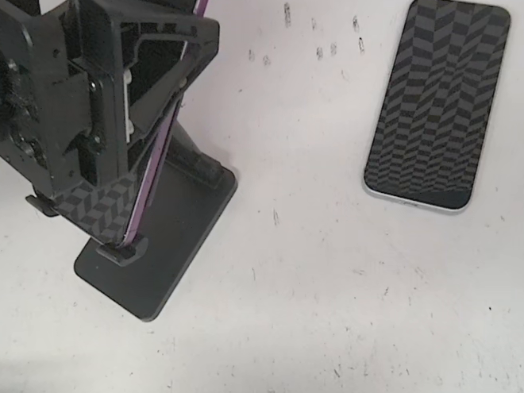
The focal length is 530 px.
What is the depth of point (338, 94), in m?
0.393
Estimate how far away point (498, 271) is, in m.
0.339
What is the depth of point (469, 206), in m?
0.354
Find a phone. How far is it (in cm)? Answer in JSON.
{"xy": [442, 85], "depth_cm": 37.6}
